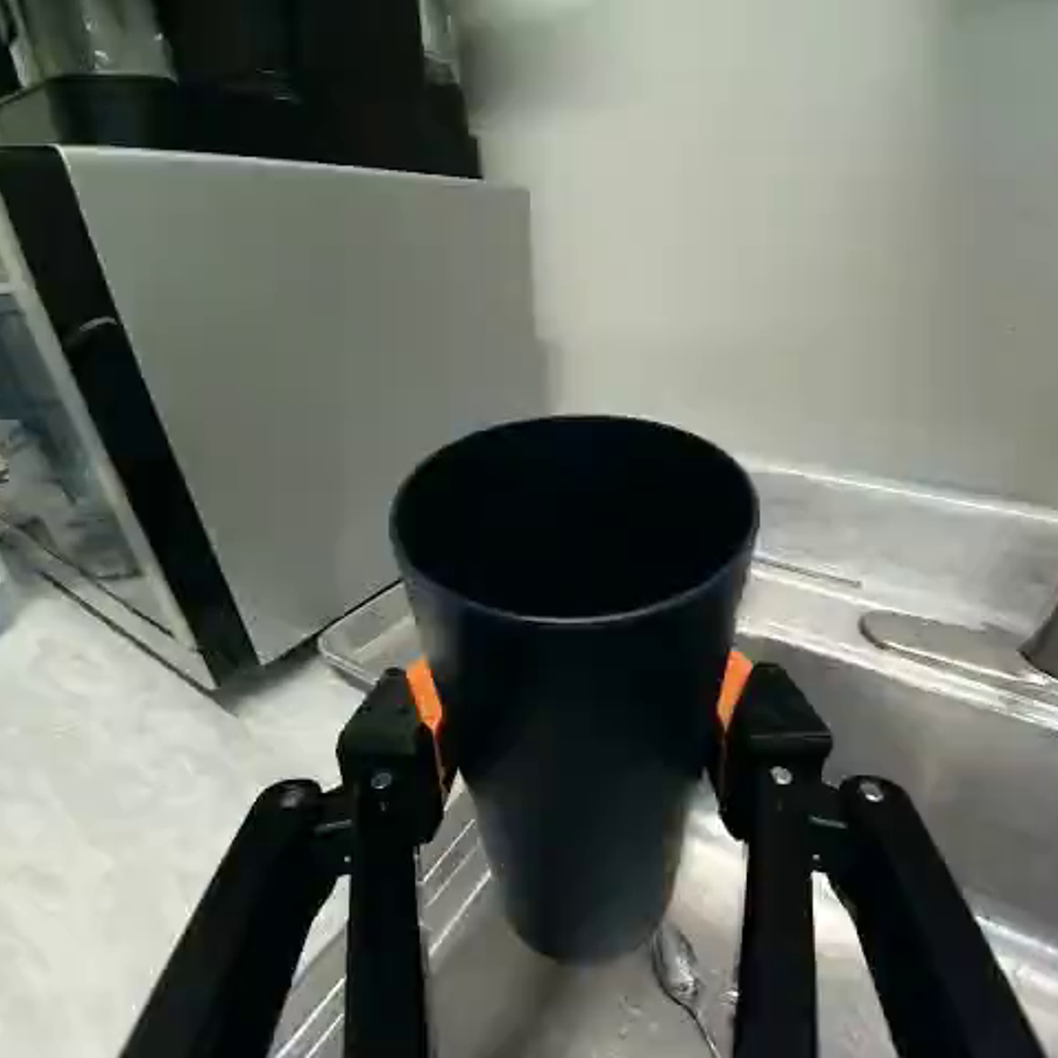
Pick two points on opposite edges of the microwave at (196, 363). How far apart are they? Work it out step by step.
Actual span ≈ 29.6 cm
Endpoints: (186, 674), (204, 155)
Span in pixels = √((204 - 186)² + (674 - 155)²) = 519 px
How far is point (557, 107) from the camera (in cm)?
47.6
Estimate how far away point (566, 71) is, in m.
0.46
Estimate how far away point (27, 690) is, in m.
0.38
